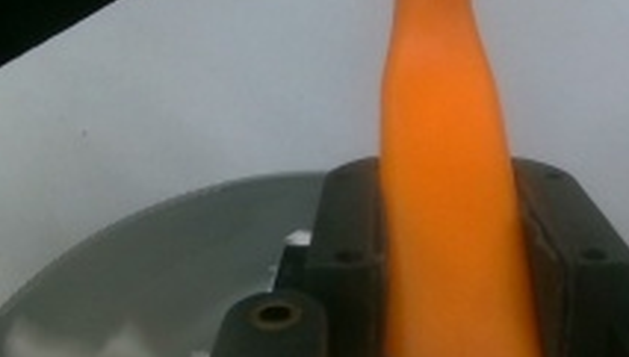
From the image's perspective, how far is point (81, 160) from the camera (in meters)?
0.290

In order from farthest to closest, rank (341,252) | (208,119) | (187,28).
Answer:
(187,28)
(208,119)
(341,252)

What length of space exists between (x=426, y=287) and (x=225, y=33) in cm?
26.2

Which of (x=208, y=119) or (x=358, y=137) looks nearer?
(x=358, y=137)

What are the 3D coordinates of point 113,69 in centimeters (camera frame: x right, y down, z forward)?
(-9.9, -5.5, 33.3)

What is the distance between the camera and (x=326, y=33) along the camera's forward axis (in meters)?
0.303

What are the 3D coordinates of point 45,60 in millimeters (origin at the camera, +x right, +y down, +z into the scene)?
(-141, -63, 358)

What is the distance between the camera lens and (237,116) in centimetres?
27.9

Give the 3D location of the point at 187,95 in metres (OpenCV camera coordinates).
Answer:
(-0.057, -0.038, 0.301)

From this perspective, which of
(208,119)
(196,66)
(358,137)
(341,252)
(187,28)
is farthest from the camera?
(187,28)

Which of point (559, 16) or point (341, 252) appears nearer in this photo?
point (341, 252)

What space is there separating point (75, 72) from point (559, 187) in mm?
298

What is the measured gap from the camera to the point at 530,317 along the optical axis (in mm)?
82

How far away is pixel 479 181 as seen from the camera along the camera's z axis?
0.097 meters

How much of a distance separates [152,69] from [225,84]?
0.156 feet

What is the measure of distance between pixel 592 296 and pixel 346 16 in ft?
0.833

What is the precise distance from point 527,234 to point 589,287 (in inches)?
0.70

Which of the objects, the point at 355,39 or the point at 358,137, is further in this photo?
the point at 355,39

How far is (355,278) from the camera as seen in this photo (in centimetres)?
7.6

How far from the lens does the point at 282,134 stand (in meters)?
0.265

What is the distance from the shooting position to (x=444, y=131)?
0.357 ft

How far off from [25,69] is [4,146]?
0.062 meters

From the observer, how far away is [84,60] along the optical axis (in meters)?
0.347
